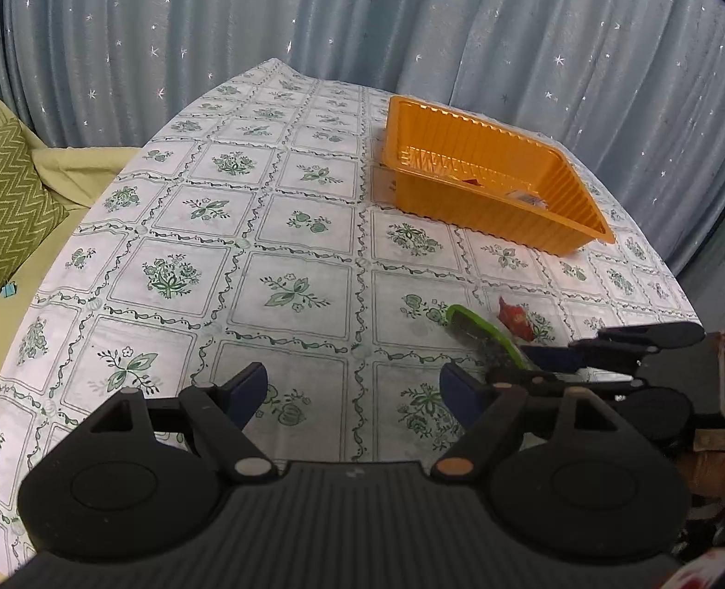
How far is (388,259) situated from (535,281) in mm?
159

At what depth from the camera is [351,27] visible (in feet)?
2.011

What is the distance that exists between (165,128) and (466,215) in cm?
41.2

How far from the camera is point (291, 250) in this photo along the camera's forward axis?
281mm

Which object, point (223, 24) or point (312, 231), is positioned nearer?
point (312, 231)

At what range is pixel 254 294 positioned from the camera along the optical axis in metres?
0.244

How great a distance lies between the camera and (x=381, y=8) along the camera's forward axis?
58.7cm

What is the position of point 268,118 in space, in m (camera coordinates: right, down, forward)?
(-0.138, -0.259, 0.450)

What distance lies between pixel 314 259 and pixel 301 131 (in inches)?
9.52

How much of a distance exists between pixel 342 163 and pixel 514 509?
15.52 inches

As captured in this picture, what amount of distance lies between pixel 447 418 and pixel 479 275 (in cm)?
15.0

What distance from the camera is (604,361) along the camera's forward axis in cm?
18.4

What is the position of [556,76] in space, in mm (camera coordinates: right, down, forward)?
(491, -539, 633)

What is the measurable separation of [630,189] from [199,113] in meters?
1.162

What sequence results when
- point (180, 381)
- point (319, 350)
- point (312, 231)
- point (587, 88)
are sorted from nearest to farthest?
point (180, 381), point (319, 350), point (312, 231), point (587, 88)

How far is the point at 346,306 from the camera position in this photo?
255 mm

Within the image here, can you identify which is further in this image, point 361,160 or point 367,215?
point 361,160

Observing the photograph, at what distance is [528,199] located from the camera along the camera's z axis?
1.213 ft

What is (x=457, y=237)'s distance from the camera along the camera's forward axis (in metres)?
0.341

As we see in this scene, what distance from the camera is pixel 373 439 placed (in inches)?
7.56

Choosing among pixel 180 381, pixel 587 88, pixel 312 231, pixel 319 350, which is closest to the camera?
pixel 180 381

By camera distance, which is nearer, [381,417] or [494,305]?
[381,417]

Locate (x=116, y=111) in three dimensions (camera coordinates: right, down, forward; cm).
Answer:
(-70.2, -52.0, 69.2)
